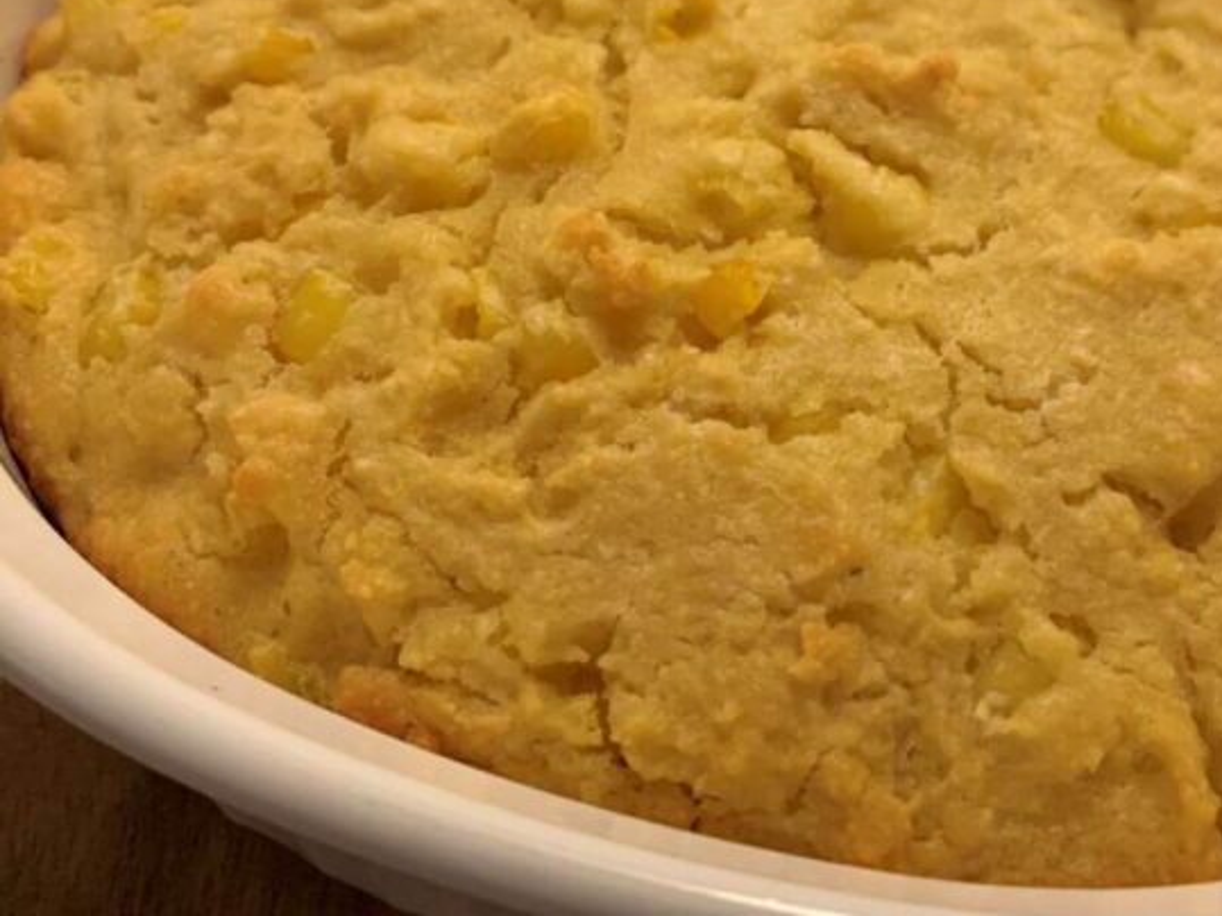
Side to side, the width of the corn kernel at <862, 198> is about 1cm.
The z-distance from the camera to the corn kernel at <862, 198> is 29cm.
